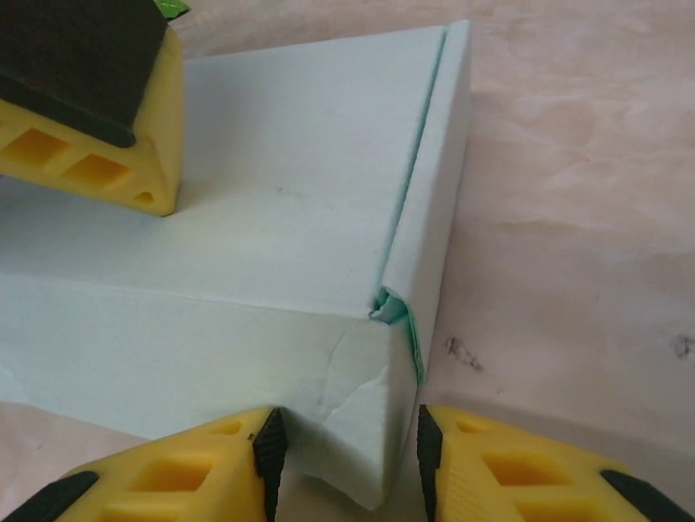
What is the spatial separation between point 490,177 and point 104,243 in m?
0.117

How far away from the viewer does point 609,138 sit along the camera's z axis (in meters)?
0.142

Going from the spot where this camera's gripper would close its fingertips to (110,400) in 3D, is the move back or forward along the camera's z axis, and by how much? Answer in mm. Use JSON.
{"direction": "forward", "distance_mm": 19}

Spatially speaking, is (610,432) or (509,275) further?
(509,275)

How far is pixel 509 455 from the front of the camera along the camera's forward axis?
7.0cm

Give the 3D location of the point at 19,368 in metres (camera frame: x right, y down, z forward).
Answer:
(-0.094, 0.029, 0.120)

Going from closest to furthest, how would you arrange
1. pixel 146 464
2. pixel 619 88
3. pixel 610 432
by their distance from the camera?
pixel 146 464, pixel 610 432, pixel 619 88

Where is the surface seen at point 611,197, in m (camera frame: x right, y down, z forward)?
(0.079, -0.020, 0.127)

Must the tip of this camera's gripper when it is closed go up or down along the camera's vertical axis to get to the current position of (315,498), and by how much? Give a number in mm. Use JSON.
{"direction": "down", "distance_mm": 18}

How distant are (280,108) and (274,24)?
187 mm

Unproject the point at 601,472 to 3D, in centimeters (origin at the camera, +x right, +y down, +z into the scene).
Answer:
(3.7, 3.1, 6.3)

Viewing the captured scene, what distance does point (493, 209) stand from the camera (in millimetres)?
136

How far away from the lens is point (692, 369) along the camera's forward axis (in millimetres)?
94

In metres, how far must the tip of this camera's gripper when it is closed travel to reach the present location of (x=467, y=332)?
0.041

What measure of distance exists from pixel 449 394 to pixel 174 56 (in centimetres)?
10.0

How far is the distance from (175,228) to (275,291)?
0.035 m

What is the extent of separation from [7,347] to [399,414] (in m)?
0.108

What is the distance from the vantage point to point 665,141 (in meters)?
0.135

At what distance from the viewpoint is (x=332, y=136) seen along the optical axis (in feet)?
0.349

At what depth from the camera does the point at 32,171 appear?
76 millimetres

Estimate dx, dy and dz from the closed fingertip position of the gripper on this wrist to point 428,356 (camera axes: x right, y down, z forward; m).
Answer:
(0.020, -0.012, 0.016)

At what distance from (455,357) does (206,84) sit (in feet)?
0.384

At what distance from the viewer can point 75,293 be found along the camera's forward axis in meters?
0.094

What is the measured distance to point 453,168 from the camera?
0.122 metres

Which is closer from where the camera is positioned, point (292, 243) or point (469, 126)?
point (292, 243)

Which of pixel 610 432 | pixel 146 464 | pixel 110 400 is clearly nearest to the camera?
pixel 146 464
